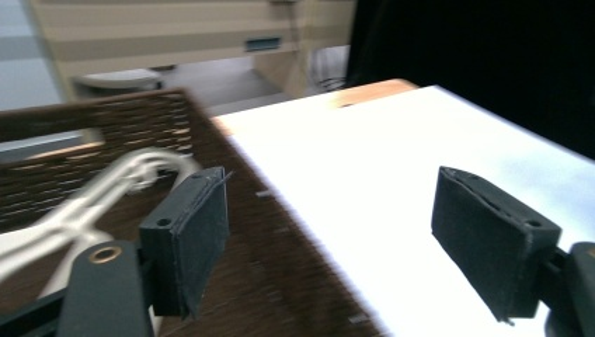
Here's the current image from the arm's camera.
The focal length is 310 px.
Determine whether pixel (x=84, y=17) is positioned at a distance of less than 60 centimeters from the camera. no
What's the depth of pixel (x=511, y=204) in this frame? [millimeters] 77 millimeters
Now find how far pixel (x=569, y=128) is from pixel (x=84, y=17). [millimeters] 1637 millimeters
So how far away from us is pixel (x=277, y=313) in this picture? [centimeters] 25.9 centimeters
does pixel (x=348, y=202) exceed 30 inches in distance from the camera no
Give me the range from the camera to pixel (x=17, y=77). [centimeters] 106.1 centimeters
